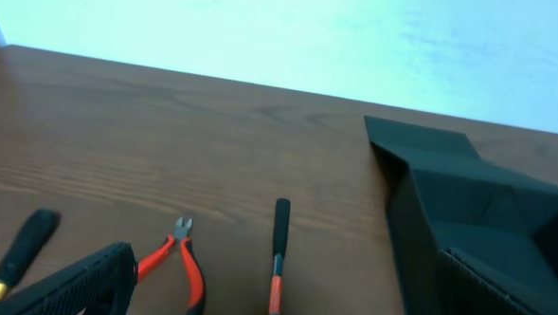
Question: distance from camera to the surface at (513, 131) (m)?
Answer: 0.628m.

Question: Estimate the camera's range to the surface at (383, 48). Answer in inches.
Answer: 22.2in.

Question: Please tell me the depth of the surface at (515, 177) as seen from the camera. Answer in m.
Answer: 0.374m.

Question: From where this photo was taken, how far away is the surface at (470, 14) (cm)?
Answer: 51.7cm.

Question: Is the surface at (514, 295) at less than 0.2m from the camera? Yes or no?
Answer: Yes.

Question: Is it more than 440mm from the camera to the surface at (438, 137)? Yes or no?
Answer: Yes.

